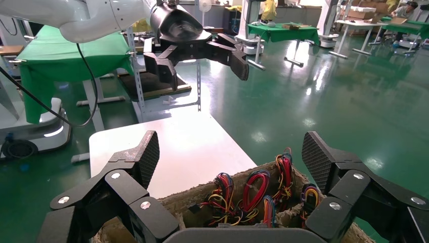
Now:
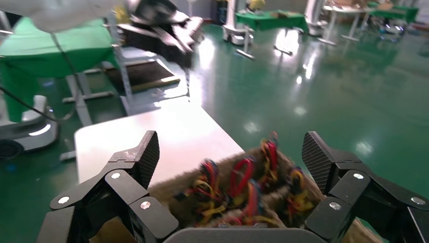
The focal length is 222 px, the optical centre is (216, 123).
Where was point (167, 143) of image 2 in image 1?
[178, 151]
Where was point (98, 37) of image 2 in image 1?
[116, 45]
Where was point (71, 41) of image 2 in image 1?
[90, 47]
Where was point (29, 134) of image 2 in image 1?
[44, 135]
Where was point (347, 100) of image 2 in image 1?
[358, 114]
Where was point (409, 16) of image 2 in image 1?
[423, 31]
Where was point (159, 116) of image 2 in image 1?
[169, 124]
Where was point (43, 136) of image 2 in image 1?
[57, 138]
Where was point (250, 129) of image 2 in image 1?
[259, 140]
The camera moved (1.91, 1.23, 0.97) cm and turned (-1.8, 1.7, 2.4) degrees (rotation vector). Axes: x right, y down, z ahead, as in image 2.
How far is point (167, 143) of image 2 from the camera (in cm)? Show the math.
Match in image 1: (178, 151)
Lens distortion: small
With the camera's turn undone = (178, 151) rotated by (1.8, -1.7, -2.4) degrees = (172, 146)
Shift in x = 172 - 167 = 5 px, too small to triangulate
Depth by eye ≈ 84.6 cm
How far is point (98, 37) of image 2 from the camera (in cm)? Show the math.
Match in image 1: (116, 45)
Lens distortion: small
With the camera's turn undone = (116, 45) rotated by (1.8, -1.7, -2.4) degrees = (103, 40)
Shift in x = 103 - 98 = 5 px, too small to triangulate
Depth by eye ≈ 127.5 cm
